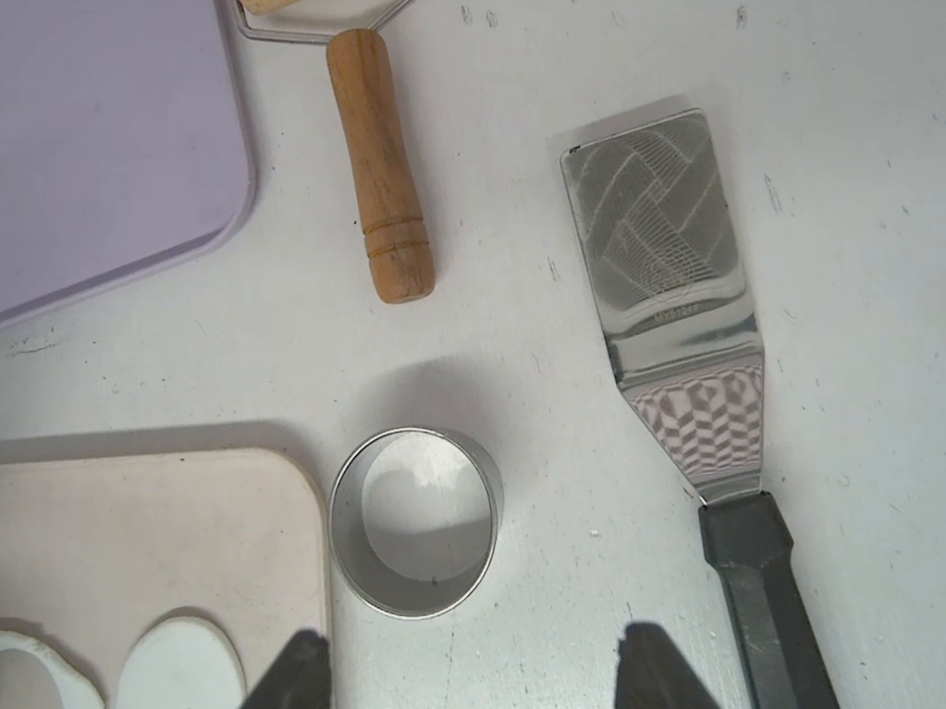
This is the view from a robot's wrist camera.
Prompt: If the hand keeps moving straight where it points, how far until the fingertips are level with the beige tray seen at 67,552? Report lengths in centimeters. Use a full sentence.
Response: Along where the gripper points, the separation between its tips and the beige tray seen at 67,552 is 15.2 cm.

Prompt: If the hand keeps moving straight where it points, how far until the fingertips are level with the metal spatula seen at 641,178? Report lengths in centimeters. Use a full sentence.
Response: Along where the gripper points, the separation between its tips and the metal spatula seen at 641,178 is 19.6 cm.

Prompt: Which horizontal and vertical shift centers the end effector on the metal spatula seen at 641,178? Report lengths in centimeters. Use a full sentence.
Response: Aligning the claw with the metal spatula seen at 641,178 in the gripper frame takes 9.0 cm right and 0.7 cm up.

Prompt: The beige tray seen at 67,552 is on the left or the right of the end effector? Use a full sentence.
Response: To line up with the beige tray seen at 67,552, the gripper must shift left.

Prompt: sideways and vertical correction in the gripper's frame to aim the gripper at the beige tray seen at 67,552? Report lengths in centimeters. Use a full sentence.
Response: To line the gripper up with the beige tray seen at 67,552 in its own frame, it should move 17.5 cm left and 15.4 cm down.

